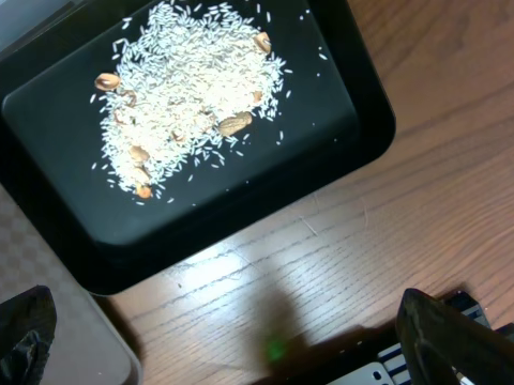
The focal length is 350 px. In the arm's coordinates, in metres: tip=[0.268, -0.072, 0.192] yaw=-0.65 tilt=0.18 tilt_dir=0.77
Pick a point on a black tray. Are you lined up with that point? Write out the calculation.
Black tray: pixel (26, 116)
Where the gripper would land: (216, 171)
Gap right in the picture ≈ -0.152 m
Gap up in the picture ≈ 0.045 m
Picture right, in the arm's axes = (cos(yaw), sin(yaw)) = (cos(-0.65), sin(-0.65)) = (0.796, -0.605)
Picture up, in the arm's axes = (-sin(yaw), cos(yaw)) = (0.605, 0.796)
Move = gap right · picture right + gap up · picture up = -0.152 · (0.796, -0.605) + 0.045 · (0.605, 0.796) = (-0.094, 0.128) m
New position = tip + move = (0.268, -0.072) + (-0.094, 0.128) = (0.174, 0.056) m
Length of the move = √((-0.094)² + 0.128²) = 0.159 m
Lined up (within 0.02 m)? 0.159 ≥ 0.02, so no
